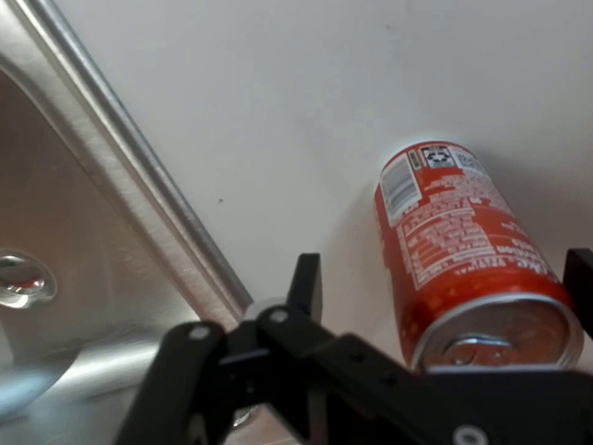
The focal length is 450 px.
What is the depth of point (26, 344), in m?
0.414
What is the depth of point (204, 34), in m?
0.184
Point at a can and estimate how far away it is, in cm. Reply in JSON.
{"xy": [483, 314], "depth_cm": 14.1}
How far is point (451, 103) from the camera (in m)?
0.207
